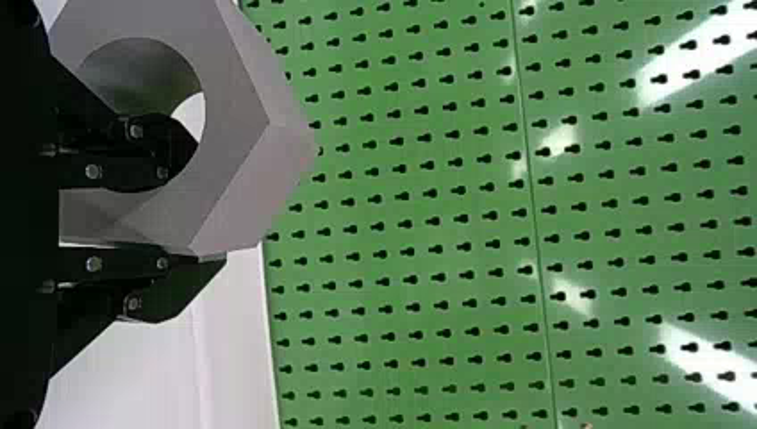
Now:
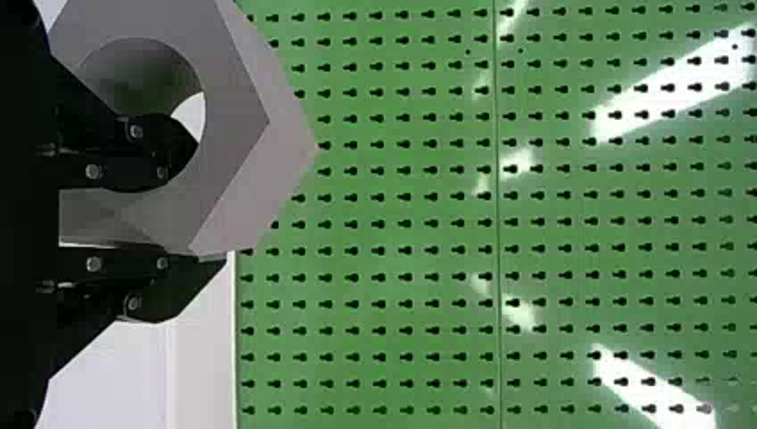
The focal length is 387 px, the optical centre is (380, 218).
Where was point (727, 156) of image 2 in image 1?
out of view
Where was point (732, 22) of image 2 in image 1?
out of view
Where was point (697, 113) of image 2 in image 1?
out of view
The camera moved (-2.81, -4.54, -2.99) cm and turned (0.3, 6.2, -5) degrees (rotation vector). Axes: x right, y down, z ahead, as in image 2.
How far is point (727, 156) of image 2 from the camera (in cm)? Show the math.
In image 1: out of view, so can't triangulate
Depth: about 70.4 cm
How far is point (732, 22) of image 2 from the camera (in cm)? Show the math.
In image 1: out of view, so can't triangulate
Depth: about 71.1 cm
